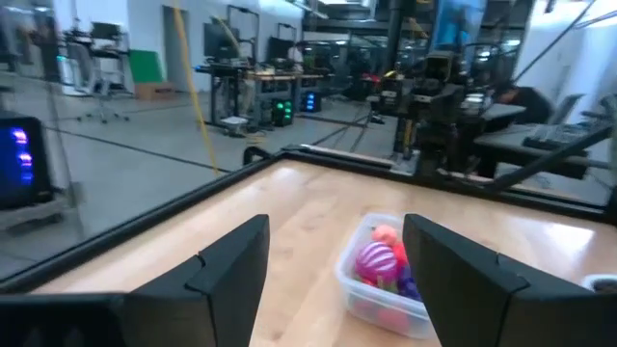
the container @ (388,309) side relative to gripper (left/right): right
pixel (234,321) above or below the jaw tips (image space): below
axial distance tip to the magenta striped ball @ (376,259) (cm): 20.0
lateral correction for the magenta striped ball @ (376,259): right
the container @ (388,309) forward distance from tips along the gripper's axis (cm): 14.0
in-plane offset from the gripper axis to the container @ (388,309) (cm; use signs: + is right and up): [6.4, -16.6]
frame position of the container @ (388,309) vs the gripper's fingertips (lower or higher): lower
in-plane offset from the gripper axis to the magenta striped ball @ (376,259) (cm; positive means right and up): [6.2, -15.1]
